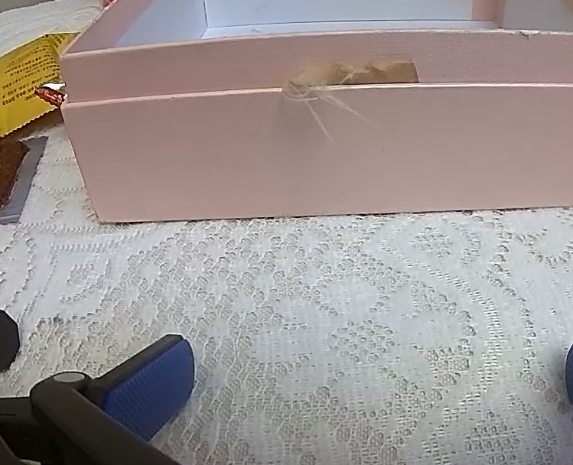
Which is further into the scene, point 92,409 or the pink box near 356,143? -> The pink box near 356,143.
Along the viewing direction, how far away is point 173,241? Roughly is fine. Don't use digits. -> Twenty centimetres.
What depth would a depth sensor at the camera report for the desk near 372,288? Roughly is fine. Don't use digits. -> Seventeen centimetres.
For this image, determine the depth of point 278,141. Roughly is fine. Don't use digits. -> Eighteen centimetres.
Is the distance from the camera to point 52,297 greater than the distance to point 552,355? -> Yes.
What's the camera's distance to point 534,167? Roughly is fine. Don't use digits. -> Eighteen centimetres.
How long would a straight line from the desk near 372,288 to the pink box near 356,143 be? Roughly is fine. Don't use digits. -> Five centimetres.
